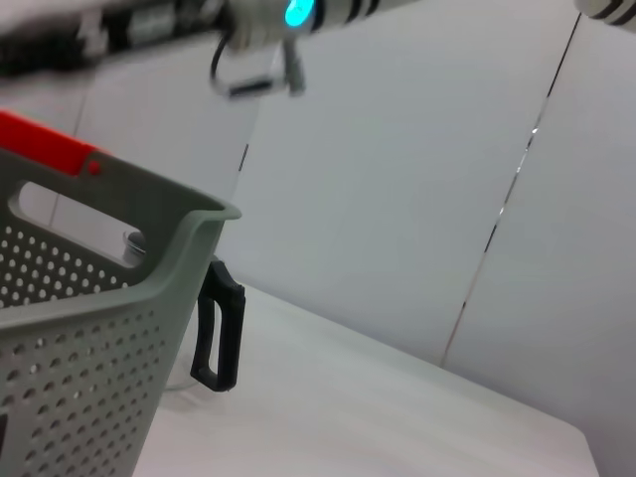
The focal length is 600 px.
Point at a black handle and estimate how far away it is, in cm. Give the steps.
Pixel: (220, 288)
Opposite edges: (212, 389), (225, 266)
Size in the image = √((225 - 212)² + (389 - 266)²) = 124 px
Real size ≈ 10.5 cm
Depth = focal length × real size / size in the image = 600 × 10.5 / 124 = 50.8 cm
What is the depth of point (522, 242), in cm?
84.1
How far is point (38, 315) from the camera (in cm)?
20.8
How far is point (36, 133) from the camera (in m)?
0.407
